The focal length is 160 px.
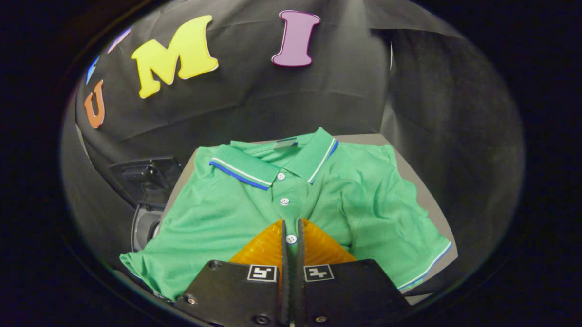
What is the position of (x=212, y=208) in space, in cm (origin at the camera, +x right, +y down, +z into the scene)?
(-8.4, 5.6, 14.5)

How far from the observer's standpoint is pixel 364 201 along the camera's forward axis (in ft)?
0.485

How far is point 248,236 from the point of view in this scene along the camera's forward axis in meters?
0.124

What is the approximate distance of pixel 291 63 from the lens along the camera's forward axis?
43.6 cm

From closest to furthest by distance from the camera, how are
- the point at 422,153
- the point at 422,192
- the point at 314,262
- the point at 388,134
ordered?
the point at 314,262
the point at 422,192
the point at 422,153
the point at 388,134

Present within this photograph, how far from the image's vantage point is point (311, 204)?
0.505ft

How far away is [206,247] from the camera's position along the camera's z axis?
0.106 m

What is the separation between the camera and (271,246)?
9.6 centimetres

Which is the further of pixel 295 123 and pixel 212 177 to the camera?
pixel 295 123

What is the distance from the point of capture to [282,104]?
21.69 inches

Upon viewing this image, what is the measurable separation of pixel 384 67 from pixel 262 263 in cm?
69.3

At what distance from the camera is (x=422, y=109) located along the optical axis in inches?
13.12

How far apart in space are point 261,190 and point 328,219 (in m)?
0.083

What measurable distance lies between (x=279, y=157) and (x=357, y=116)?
510mm

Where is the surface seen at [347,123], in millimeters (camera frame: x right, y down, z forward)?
(233, -190, 600)

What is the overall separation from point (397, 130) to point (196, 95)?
2.516 feet

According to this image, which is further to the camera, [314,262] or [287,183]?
[287,183]

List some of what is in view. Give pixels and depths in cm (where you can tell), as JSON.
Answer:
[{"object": "placket", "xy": [286, 203], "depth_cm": 15.9}, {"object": "pale grey table", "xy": [419, 191], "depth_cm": 15.0}, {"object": "dark washer", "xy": [146, 198]}]
